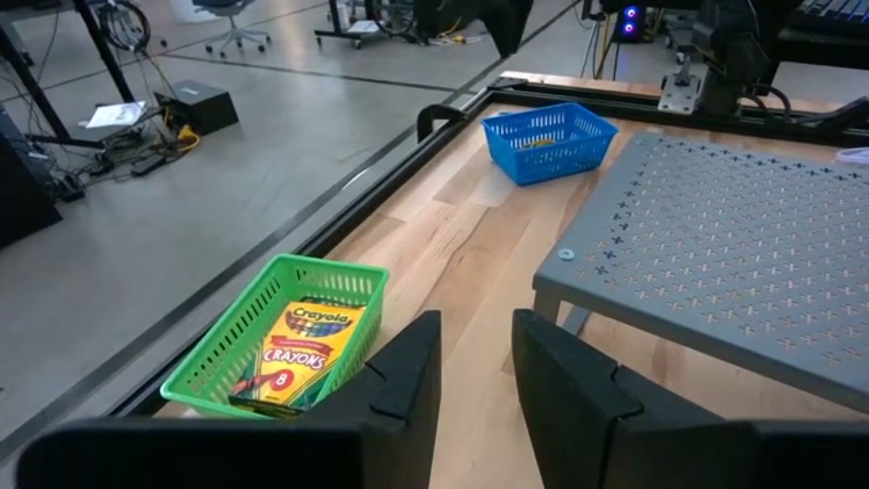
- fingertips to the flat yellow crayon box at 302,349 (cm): left 12; down 14; forward 20
